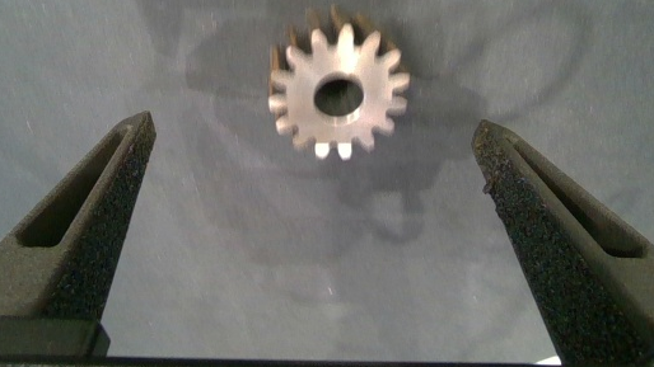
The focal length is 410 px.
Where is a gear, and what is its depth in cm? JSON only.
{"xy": [340, 74], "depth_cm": 12.3}
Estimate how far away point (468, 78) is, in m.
0.15
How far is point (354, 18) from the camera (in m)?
0.14
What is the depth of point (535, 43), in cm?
14.3
